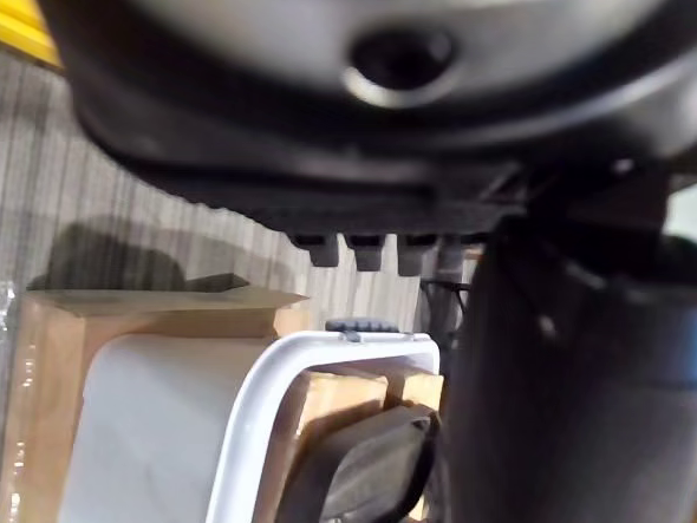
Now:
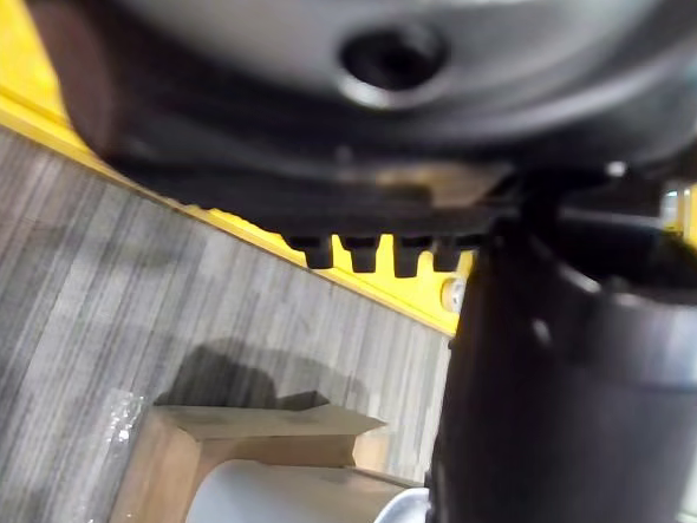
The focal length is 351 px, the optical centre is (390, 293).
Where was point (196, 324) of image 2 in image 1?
[60, 198]
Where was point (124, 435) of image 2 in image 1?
[3, 321]
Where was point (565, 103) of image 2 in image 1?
moved
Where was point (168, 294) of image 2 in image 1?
[11, 160]
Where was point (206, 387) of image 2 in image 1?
[92, 271]
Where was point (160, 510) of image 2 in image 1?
[61, 392]
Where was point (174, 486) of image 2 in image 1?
[70, 368]
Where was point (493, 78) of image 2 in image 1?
moved
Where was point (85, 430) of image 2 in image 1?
out of view
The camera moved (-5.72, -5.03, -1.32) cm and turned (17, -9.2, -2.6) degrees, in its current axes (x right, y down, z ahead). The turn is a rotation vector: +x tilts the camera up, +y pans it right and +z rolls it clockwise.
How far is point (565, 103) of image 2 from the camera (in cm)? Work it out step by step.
In image 1: it moved, so can't triangulate
Estimated depth ~ 4.4 cm
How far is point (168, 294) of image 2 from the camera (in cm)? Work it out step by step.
In image 1: (11, 160)
Lens distortion: too large to triangulate
Estimated depth ~ 61.5 cm
